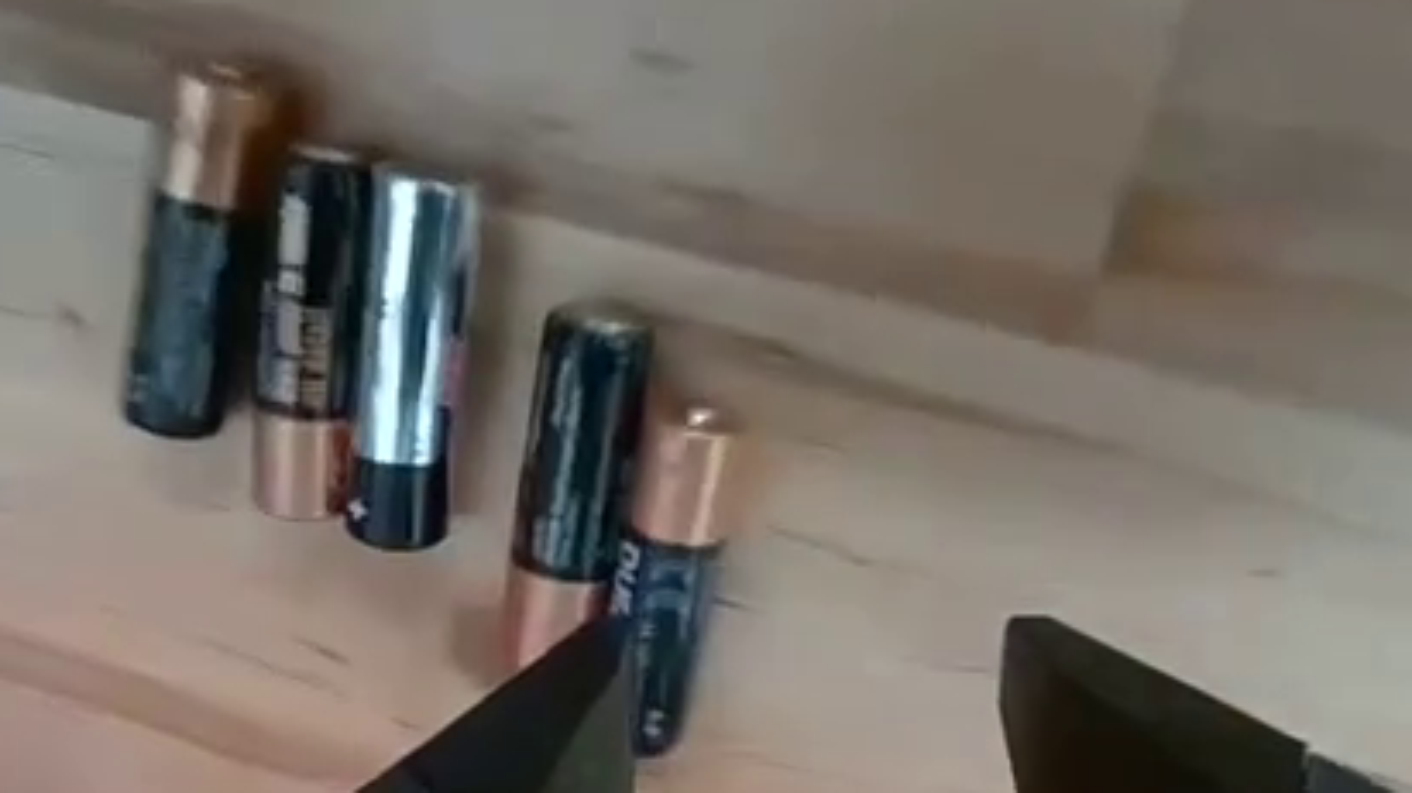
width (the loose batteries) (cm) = 1.3
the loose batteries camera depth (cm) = 14.2
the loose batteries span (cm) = 4.9
